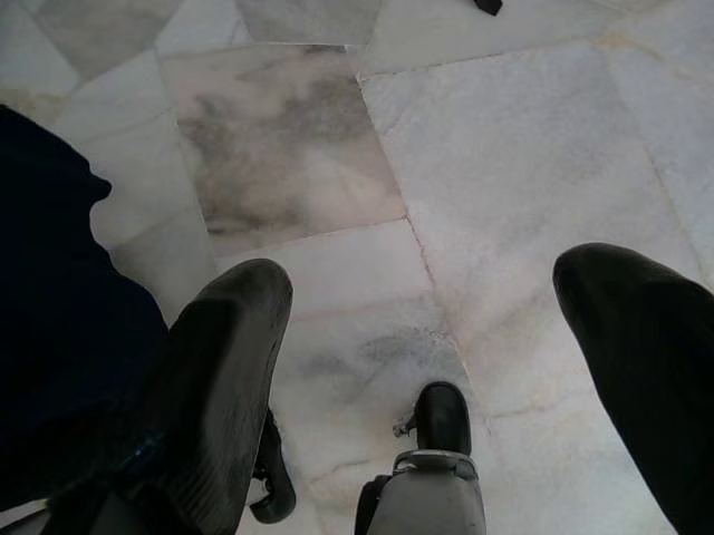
Looking through the camera, the marble floor at pixel x=502, y=144 is about 24.5 in away.
By my estimate, the point at x=363, y=126 is 25.8 in from the camera.
The point at x=170, y=134 is at a depth of 28.0 in.
The real-world distance between the point at x=445, y=44 and the marble floor at pixel x=502, y=144 is approximately 6.7 in.
Measured from the camera, the point at x=527, y=80 is 24.7 in away.
The direct distance between the point at x=363, y=126 and the point at x=170, y=134 works out to 12.3 in.
The camera's distance to the point at x=366, y=190 comes out to 25.5 in.
The direct distance between the point at x=366, y=190 and the point at x=136, y=120 works out to 15.9 in.
